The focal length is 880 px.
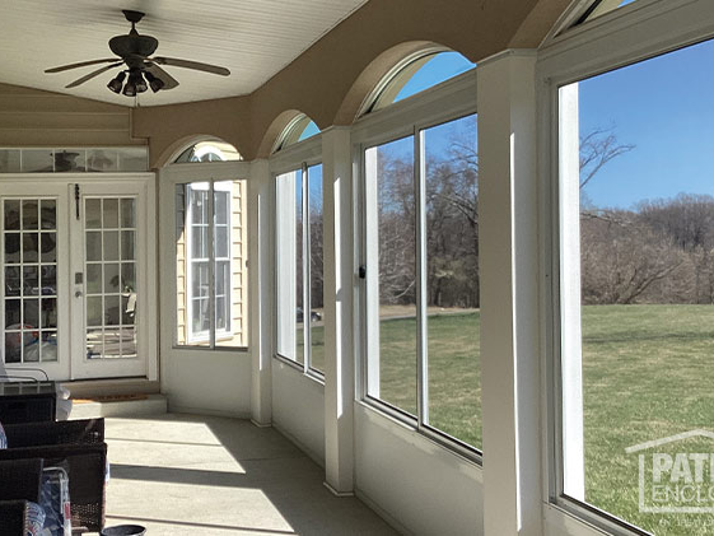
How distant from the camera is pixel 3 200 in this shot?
8.19 m

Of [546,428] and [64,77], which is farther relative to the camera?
[64,77]

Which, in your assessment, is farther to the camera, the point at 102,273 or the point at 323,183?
the point at 102,273

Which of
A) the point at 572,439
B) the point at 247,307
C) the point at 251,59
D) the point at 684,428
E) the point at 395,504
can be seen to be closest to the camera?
the point at 684,428

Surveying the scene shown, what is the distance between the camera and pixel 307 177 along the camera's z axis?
6615 millimetres

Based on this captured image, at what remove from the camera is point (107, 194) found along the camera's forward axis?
27.6 feet

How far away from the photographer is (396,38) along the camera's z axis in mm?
4427

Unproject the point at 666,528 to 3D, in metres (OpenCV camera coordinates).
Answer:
(0.95, 0.80, 2.74)

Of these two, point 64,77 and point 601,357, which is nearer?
point 601,357

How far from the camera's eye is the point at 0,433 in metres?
4.23

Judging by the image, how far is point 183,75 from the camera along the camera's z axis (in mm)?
6939

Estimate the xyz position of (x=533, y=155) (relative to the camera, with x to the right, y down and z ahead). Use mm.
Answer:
(669, -424, 3354)

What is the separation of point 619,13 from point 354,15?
2471 mm

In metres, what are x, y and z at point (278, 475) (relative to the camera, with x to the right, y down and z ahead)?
(-0.53, 1.40, 5.93)

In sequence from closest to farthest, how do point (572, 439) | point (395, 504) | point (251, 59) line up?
1. point (572, 439)
2. point (395, 504)
3. point (251, 59)

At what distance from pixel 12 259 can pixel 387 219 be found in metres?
4.64

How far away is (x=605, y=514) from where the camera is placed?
9.88 ft

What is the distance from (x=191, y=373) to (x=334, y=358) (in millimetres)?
3178

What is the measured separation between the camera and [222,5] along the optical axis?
5.05m

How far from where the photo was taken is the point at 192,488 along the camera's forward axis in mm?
5574

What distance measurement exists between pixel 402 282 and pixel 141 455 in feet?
9.14

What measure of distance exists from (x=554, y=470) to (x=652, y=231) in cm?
102

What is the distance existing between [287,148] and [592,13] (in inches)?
161
